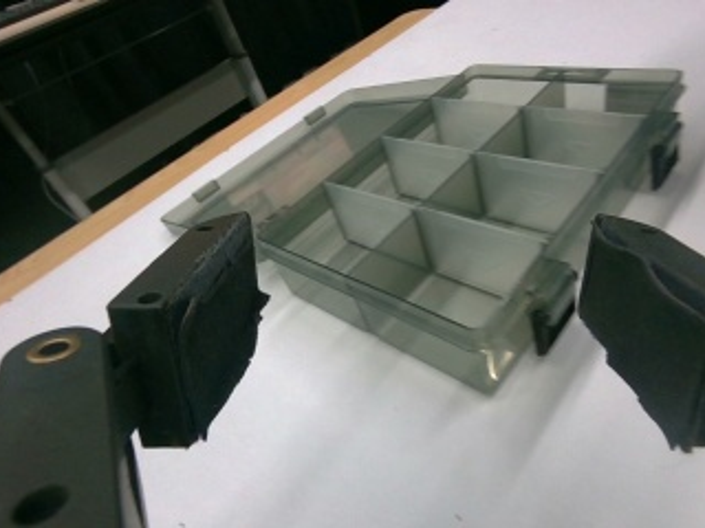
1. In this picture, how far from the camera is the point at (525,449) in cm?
16.2 centimetres.
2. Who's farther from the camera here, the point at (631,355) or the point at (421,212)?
The point at (421,212).
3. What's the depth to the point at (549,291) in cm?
16.8 centimetres.
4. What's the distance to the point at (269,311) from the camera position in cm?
25.8 centimetres.
